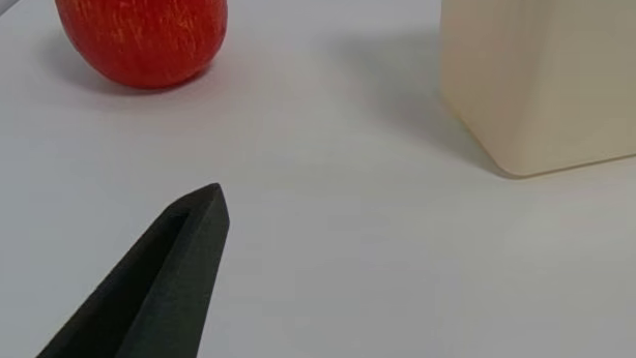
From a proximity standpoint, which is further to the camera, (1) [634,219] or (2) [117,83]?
(2) [117,83]

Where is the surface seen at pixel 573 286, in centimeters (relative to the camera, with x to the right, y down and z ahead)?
(9.8, 4.1, 24.3)

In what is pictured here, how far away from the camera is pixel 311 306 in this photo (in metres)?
0.243

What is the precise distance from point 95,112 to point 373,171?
0.141 metres

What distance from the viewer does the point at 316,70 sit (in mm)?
382

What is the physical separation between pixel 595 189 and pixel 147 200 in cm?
19.6

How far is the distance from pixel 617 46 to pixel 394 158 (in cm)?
11.1

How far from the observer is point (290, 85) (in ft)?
1.212

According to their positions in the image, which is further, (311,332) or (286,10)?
(286,10)

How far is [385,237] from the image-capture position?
270 millimetres

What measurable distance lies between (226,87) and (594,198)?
0.198 metres

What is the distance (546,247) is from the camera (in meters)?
0.261

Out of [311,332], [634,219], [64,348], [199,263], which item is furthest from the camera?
[634,219]

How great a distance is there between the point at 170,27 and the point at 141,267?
249 mm

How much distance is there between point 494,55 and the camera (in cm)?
28.1

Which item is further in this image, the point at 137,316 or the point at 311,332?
the point at 311,332

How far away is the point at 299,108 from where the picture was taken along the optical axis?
0.352m

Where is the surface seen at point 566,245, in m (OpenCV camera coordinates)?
(0.102, 0.027, 0.261)

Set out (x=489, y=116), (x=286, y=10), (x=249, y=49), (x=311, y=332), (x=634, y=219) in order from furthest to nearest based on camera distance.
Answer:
1. (x=286, y=10)
2. (x=249, y=49)
3. (x=489, y=116)
4. (x=634, y=219)
5. (x=311, y=332)

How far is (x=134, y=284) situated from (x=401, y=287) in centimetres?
16.0

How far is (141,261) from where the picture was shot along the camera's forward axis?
0.104 meters

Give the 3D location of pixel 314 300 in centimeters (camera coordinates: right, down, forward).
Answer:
(-0.1, 4.4, 24.4)

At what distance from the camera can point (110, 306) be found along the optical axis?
96mm
